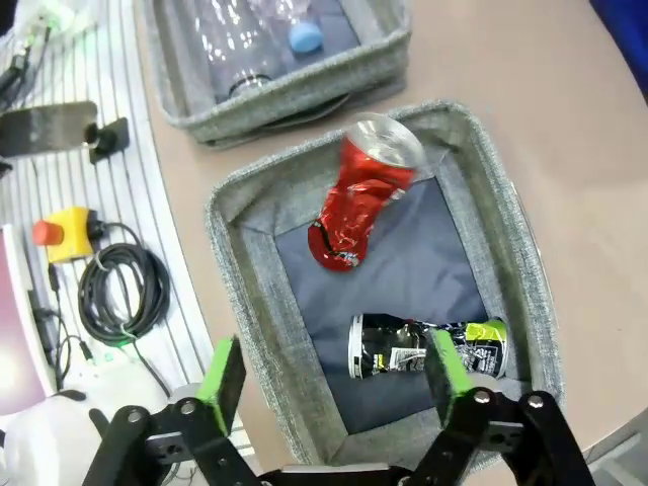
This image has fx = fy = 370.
A string stretched from pixel (476, 210) to pixel (602, 176) would measure 172mm.
Of the two, pixel (271, 64) and the basket at (238, 272), the one nearest the camera is the basket at (238, 272).
The picture puts pixel (151, 25) at a depth of 282mm.
The picture puts the red can at (359, 197) at a depth of 254mm.
The distance from the camera to pixel (363, 225) is 269mm.
The estimated depth of pixel (227, 87) from the camera is 341mm.
